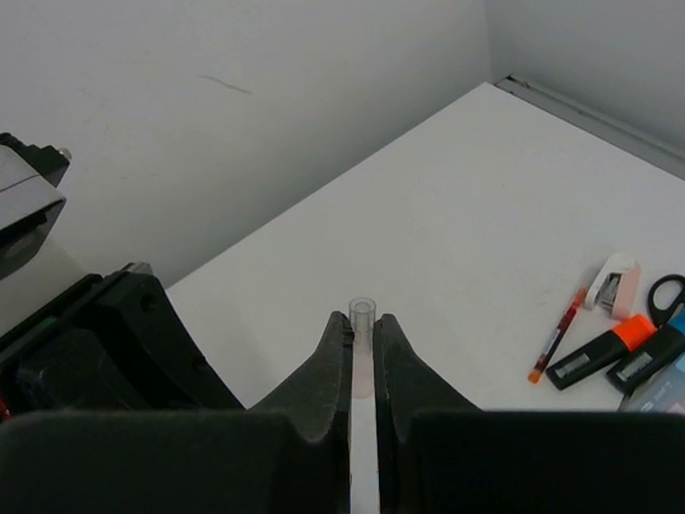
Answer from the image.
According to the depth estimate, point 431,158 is 70.2 centimeters from the camera.
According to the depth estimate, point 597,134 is 64.2 centimeters from the camera.
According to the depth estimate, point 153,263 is 78.8 centimeters from the camera.
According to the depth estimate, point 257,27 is 65.7 centimeters from the camera.
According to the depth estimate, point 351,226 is 67.0 centimeters from the camera.
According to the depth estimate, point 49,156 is 16.6 centimeters from the camera.
